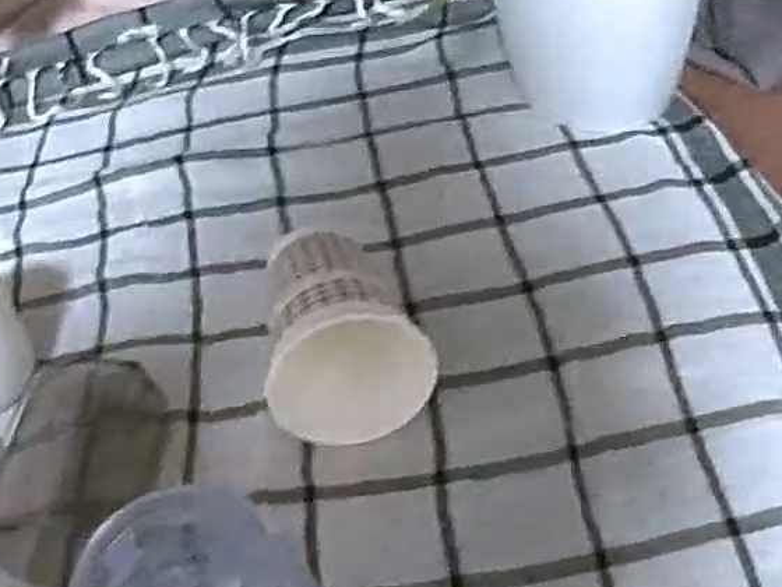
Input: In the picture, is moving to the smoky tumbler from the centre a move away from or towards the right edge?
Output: away from
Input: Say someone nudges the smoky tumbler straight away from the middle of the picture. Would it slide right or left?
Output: left
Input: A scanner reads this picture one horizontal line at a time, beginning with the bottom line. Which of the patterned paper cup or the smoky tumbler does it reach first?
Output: the smoky tumbler
